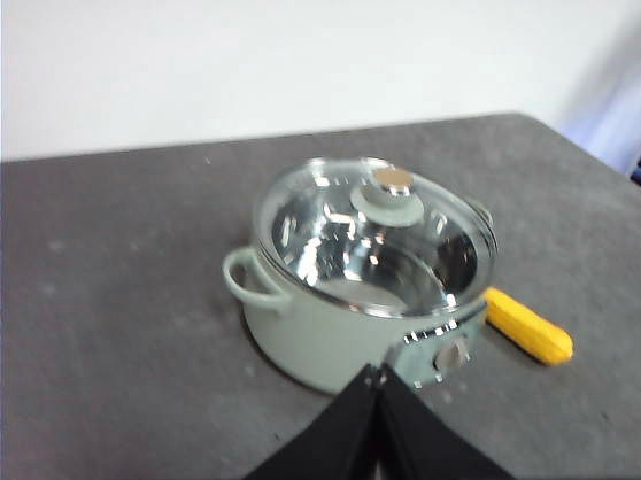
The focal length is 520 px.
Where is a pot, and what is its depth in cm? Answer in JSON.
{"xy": [369, 261], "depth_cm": 62.1}
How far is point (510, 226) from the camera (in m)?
0.81
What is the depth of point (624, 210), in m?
0.92
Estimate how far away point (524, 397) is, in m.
0.56
